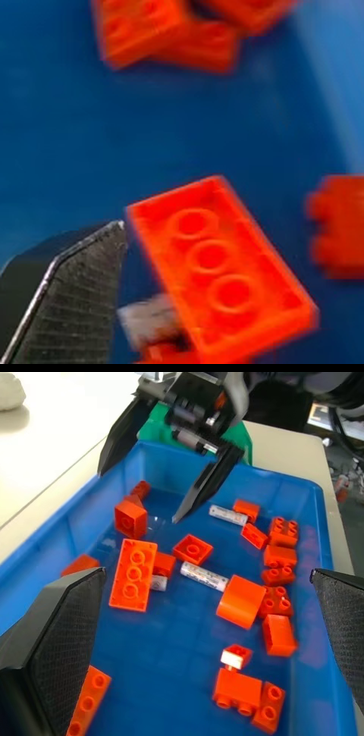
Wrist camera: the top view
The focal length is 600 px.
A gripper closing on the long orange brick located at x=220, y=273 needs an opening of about 0.03 m.
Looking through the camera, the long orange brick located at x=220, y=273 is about 0.16 m away.
